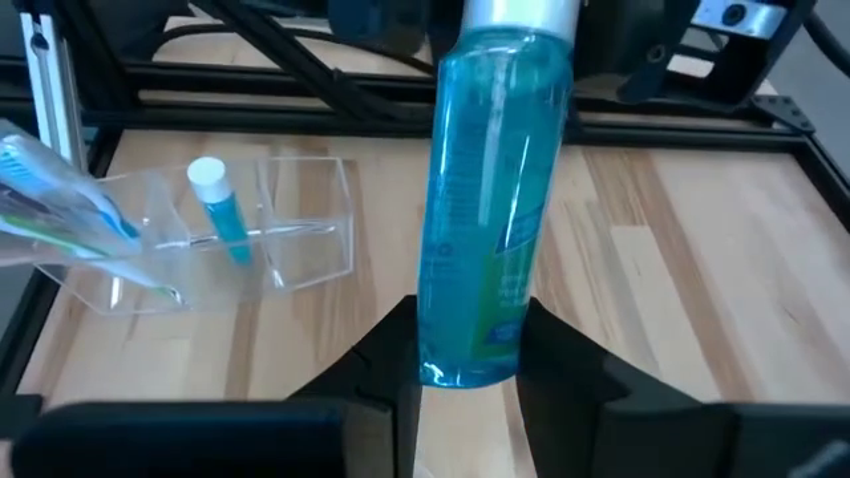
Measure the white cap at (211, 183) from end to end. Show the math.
True span ≈ 2.9 cm
Endpoints: (200, 158), (219, 200)
Apparent span = √((219 - 200)² + (200 - 158)²) = 46 px
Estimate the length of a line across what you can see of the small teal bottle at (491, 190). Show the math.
True span ≈ 2.2 cm
Endpoints: (429, 184), (548, 197)
Apparent span = √((548 - 429)² + (197 - 184)²) = 120 px
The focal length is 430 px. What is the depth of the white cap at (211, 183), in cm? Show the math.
Distance from the camera = focal length × true span / apparent span = 430 × 2.9 / 46 = 27.1 cm
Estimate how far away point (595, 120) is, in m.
0.471
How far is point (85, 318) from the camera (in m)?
0.302
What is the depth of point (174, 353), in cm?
29.7
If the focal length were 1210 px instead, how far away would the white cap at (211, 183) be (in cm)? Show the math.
Distance from the camera = focal length × true span / apparent span = 1210 × 2.9 / 46 = 76.3 cm
